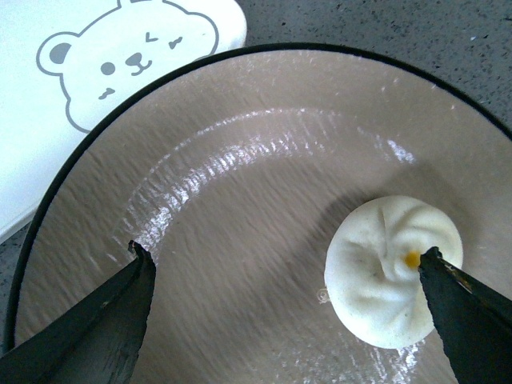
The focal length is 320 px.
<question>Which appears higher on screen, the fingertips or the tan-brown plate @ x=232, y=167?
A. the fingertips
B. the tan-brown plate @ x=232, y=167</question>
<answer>B. the tan-brown plate @ x=232, y=167</answer>
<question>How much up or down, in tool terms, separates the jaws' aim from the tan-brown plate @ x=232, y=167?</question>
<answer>up: 0.4 centimeters</answer>
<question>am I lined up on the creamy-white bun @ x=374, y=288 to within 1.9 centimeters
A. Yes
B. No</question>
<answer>B. No</answer>
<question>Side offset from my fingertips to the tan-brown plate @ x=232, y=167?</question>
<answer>left: 2.0 centimeters</answer>
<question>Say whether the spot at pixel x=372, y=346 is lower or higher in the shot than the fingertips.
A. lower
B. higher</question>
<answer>A. lower</answer>
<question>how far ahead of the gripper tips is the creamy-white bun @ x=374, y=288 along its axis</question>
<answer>0.8 centimeters</answer>
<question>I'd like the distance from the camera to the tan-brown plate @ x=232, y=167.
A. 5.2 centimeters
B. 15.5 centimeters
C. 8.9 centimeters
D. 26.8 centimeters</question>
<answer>B. 15.5 centimeters</answer>
